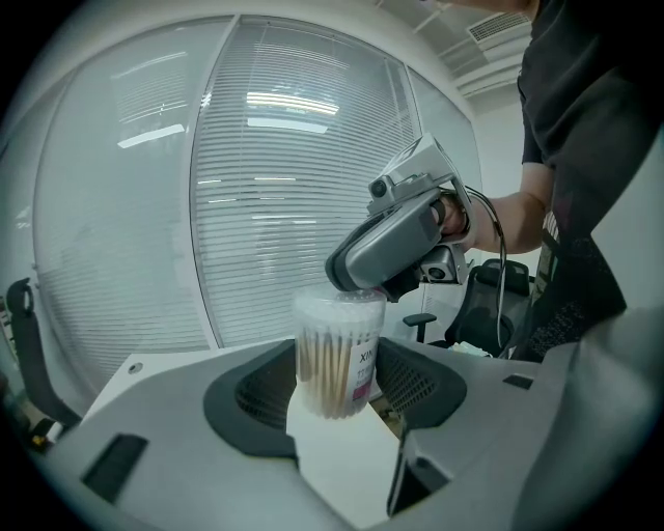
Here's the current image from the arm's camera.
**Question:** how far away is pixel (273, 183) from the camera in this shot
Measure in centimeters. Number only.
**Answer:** 45.9

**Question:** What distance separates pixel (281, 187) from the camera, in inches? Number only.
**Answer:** 18.6

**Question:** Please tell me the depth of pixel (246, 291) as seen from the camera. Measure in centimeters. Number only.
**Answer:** 48.7

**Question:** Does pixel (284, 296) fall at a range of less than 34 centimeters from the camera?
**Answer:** No.

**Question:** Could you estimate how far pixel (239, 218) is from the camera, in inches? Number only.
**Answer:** 17.3

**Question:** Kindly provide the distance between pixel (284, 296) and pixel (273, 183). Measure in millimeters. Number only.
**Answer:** 389

